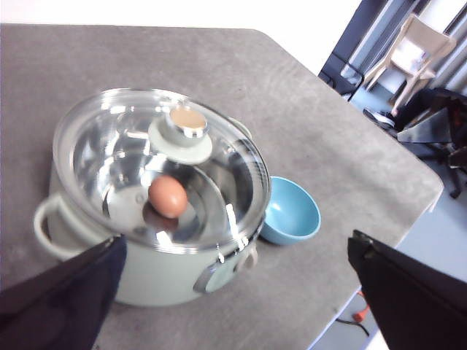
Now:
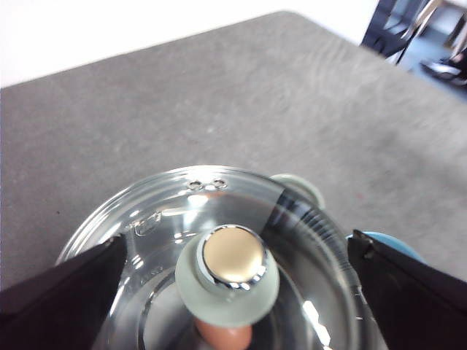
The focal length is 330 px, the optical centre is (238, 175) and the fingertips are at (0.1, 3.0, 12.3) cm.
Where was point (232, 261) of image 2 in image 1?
[186, 122]
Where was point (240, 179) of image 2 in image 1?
[198, 106]
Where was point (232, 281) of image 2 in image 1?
[185, 128]
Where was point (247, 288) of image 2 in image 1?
[191, 137]
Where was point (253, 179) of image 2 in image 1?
[207, 109]
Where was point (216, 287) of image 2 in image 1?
[174, 133]
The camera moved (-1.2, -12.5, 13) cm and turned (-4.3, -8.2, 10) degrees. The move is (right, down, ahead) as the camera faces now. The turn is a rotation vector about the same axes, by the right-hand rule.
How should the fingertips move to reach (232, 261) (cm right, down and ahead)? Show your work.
In image 1: (186, 122)
Lens distortion: small
Without the rotation = (186, 122) rotated by (4.3, 8.2, -10) degrees = (223, 103)
Parallax in y = 103 - 261 = -158 px
Pixels from centre = 103 - 175 = -72 px
Depth = (focal length · move down - pixels from centre · move ahead) / parallax = (330 · (-12.5) - (-72) · 13) / (-158) = (-4125 - (-936)) / (-158) = -3189 / (-158) = 20.2 cm
Right of the camera = (x - centre x) · depth / focal length = (232 - 238) · 20.2 / 330 = -0.4 cm
Down from the camera = (y - centre y) · depth / focal length = (261 - 175) · 20.2 / 330 = 5.3 cm
Offset = (right, down, depth) - fingertips = (-0.4, 5.3, 20.2) - (0.1, 3.0, 12.3) = (-0.5, 2.3, 7.9) cm
Between the fingers? no
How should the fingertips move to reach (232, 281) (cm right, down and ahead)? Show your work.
In image 1: (185, 128)
Lens distortion: small
Without the rotation = (185, 128) rotated by (4.3, 8.2, -10) degrees = (223, 109)
Parallax in y = 109 - 281 = -172 px
Pixels from centre = 109 - 175 = -66 px
Depth = (focal length · move down - pixels from centre · move ahead) / parallax = (330 · (-12.5) - (-66) · 13) / (-172) = (-4125 - (-858)) / (-172) = -3267 / (-172) = 19.0 cm
Right of the camera = (x - centre x) · depth / focal length = (232 - 238) · 19.0 / 330 = -0.3 cm
Down from the camera = (y - centre y) · depth / focal length = (281 - 175) · 19.0 / 330 = 6.1 cm
Offset = (right, down, depth) - fingertips = (-0.3, 6.1, 19.0) - (0.1, 3.0, 12.3) = (-0.4, 3.1, 6.7) cm
Between the fingers? no
